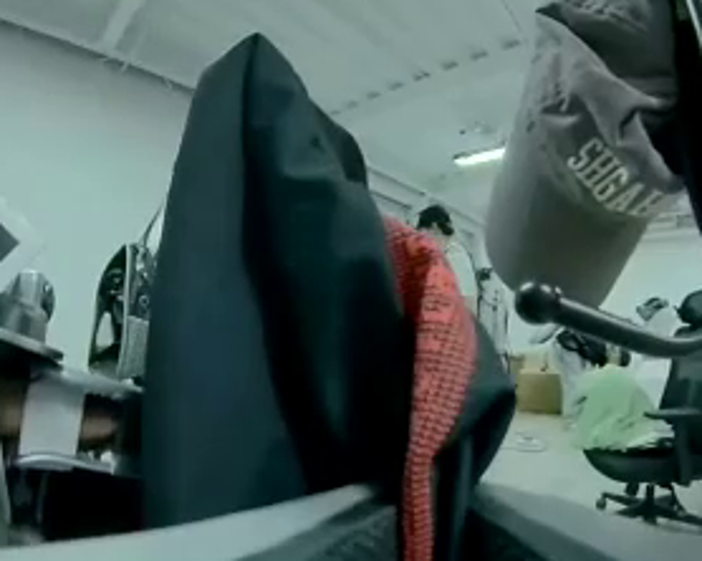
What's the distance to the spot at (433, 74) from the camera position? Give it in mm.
Around 2642 mm.
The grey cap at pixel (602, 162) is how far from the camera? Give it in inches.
Around 6.8 in.
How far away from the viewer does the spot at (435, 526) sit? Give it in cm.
Around 8.8 cm.
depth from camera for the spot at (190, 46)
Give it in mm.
Around 2447 mm.
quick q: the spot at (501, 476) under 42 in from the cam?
No.
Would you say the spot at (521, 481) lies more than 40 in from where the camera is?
Yes.
